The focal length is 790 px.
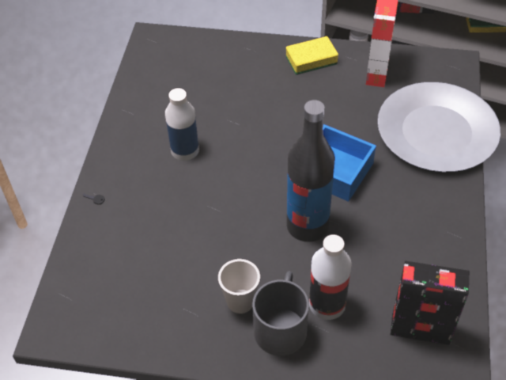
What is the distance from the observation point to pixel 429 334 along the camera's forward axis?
49.28 inches

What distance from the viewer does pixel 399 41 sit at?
2.40 metres

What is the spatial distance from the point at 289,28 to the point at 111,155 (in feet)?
4.59

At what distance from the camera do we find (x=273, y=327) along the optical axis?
3.912ft

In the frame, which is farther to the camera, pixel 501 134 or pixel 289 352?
pixel 501 134

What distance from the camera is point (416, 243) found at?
1389 mm

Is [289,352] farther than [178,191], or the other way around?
[178,191]

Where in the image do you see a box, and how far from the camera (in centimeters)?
(381, 42), 153.7 centimeters

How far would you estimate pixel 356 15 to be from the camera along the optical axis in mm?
2365

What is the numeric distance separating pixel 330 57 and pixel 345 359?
2.211 feet

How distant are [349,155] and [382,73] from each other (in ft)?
0.68

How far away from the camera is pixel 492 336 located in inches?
79.62

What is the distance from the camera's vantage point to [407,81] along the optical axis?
64.51 inches

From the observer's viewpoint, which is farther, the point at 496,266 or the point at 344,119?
the point at 496,266

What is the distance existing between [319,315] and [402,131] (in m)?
0.45

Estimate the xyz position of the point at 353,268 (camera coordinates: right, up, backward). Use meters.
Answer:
(0.172, -0.135, -1.359)

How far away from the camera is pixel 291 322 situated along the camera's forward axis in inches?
50.91

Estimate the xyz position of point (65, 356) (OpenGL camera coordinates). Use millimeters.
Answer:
(-302, -268, -1268)
